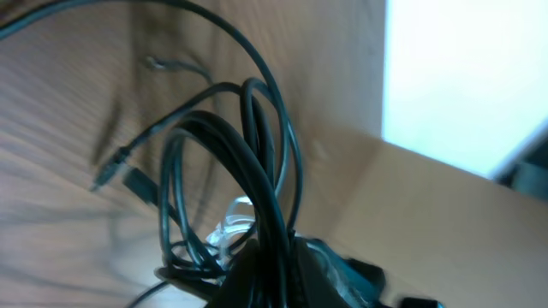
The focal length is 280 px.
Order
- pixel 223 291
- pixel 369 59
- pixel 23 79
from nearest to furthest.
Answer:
1. pixel 223 291
2. pixel 23 79
3. pixel 369 59

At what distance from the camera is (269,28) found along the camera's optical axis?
295 mm

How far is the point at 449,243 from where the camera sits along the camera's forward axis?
2.747 feet

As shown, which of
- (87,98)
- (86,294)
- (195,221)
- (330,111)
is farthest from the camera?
(330,111)

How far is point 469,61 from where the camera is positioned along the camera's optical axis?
0.570 meters

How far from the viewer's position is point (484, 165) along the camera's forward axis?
0.863 metres

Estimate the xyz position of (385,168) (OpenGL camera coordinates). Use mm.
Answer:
(393, -52, -996)

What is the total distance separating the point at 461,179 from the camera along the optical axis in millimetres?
898

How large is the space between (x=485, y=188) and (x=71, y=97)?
105.9 cm

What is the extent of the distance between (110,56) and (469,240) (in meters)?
0.993

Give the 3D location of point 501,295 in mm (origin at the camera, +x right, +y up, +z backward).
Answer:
(615, -386, -752)

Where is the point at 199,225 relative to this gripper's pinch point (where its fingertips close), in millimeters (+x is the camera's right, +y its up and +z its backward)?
(-92, -52, -239)

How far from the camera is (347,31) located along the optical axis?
452 mm

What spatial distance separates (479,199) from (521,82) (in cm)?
44.1

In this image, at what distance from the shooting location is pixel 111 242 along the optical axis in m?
0.241

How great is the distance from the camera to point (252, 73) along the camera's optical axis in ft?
0.988

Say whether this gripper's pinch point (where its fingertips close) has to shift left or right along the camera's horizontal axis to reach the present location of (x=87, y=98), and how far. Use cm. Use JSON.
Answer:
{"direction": "left", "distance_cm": 12.2}

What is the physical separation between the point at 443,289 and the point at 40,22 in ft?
3.305

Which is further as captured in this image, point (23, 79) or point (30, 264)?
point (30, 264)

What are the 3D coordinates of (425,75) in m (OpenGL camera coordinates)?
(0.363, 0.191, -0.670)

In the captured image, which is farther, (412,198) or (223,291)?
(412,198)

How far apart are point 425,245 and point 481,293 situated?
177 millimetres

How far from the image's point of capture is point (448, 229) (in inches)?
33.59

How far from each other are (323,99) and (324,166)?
198 mm

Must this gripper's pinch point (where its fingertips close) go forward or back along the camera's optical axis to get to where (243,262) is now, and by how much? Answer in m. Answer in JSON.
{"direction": "back", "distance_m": 0.022}

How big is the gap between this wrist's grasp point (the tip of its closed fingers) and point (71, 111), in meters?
0.164

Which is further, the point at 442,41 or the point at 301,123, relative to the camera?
the point at 442,41
